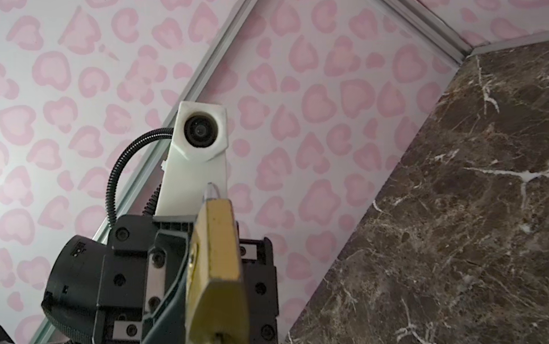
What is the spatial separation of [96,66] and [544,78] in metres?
0.700

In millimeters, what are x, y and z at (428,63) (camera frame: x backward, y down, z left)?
(-821, -204, -296)

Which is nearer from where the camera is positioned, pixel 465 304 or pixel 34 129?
pixel 465 304

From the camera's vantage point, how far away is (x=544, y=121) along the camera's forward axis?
1.771 feet

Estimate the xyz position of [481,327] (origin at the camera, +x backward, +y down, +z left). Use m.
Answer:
(-0.455, 0.154, -0.213)

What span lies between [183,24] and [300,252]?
48.6cm

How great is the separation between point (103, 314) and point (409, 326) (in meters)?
0.434

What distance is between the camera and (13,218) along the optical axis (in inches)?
26.17

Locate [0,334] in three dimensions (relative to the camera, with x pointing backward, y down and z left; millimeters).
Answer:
(-384, 169, 304)

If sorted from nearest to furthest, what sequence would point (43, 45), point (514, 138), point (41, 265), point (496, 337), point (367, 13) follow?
1. point (496, 337)
2. point (514, 138)
3. point (43, 45)
4. point (41, 265)
5. point (367, 13)

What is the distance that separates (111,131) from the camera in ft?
2.262

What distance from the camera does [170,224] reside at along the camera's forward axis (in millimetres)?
193

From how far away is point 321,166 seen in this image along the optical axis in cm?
80.2

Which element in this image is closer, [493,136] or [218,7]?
[493,136]

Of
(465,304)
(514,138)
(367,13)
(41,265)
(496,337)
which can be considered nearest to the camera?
(496,337)

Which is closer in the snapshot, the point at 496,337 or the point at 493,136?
the point at 496,337

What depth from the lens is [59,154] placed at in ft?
2.205

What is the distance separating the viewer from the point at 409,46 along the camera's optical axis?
80.7 cm

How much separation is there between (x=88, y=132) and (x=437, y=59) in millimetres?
703

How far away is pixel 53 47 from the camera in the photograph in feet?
2.118

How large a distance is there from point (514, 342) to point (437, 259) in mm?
144

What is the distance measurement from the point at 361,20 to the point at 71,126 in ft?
1.949

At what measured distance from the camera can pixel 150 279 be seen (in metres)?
0.194
